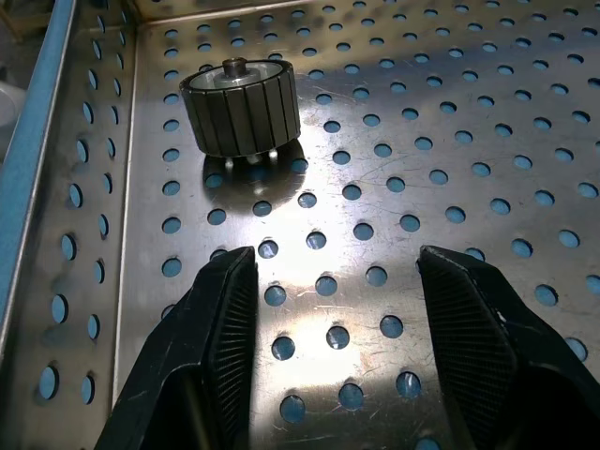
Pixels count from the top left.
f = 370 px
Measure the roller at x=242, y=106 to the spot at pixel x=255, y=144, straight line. It's about 1.3 cm.
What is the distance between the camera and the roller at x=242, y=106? Depth: 11.7 cm.
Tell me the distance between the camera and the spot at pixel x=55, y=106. 10.6 cm, roughly.
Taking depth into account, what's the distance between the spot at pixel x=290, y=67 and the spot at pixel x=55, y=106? Around 7.1 cm.
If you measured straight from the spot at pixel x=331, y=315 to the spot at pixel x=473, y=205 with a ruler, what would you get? My estimate is 6.0 cm.
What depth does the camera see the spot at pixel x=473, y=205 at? 12.1 cm or so.
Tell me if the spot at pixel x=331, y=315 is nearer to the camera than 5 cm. No.
